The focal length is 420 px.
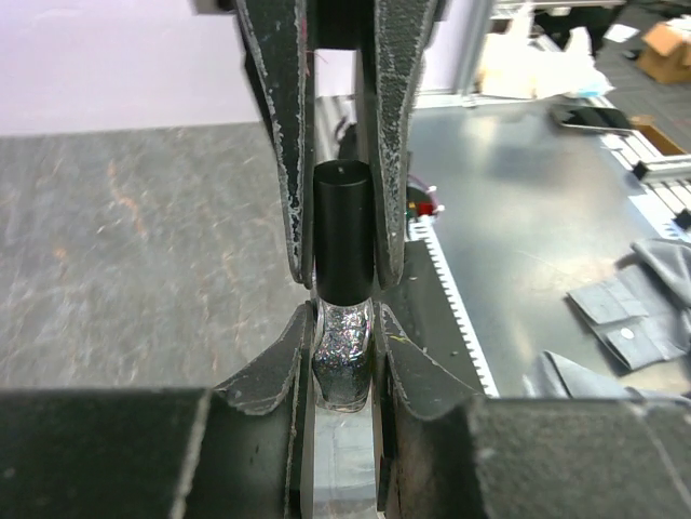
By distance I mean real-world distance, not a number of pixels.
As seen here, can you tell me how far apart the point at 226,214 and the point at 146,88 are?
0.309 m

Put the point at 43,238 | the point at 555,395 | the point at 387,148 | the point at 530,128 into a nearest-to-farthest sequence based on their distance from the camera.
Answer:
the point at 387,148, the point at 555,395, the point at 43,238, the point at 530,128

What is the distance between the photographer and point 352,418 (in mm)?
396

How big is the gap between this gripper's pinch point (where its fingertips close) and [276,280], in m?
0.398

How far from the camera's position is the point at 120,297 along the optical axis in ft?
1.668

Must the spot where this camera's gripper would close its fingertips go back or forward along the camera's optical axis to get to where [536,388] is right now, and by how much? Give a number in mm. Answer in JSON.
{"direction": "forward", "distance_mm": 242}

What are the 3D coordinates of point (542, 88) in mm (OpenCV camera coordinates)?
(371, -336, 818)

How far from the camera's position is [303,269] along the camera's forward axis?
4.16 inches

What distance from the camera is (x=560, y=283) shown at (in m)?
0.553

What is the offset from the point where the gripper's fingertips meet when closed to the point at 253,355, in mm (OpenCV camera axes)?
(-109, 87, 323)

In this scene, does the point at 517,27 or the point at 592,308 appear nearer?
the point at 592,308

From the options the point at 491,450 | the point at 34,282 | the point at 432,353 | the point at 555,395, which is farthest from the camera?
the point at 34,282

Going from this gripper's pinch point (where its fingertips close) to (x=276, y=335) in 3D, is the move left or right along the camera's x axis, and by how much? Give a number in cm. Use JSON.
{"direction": "left", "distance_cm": 8.5}

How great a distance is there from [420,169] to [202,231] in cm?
35.0

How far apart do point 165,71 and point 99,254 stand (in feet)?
1.137

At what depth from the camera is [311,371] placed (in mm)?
117

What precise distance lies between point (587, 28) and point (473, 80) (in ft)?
2.398

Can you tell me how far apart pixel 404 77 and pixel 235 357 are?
1.407ft

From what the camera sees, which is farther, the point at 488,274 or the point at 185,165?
the point at 185,165

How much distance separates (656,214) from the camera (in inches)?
25.47

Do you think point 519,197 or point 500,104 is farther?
point 500,104

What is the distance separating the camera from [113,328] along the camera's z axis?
1.585 feet

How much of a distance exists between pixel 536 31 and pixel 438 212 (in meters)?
0.708

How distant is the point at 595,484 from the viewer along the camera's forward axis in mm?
30

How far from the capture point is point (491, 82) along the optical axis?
2.685 ft

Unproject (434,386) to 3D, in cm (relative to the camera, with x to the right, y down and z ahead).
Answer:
(1.6, 2.4, 7.9)

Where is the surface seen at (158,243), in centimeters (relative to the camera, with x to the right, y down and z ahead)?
(-25.9, -2.3, 56.4)
